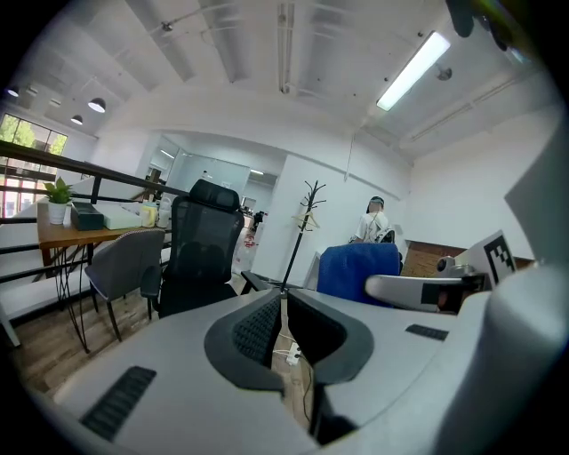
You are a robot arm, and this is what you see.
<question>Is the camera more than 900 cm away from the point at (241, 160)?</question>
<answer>Nope</answer>
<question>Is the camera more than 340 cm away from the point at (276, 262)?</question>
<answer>Nope</answer>
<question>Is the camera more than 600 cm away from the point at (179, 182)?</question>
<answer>Nope</answer>
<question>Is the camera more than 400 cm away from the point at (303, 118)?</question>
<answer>Nope</answer>
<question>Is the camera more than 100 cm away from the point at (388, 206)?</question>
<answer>Yep</answer>
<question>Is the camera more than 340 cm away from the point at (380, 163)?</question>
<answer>Nope</answer>
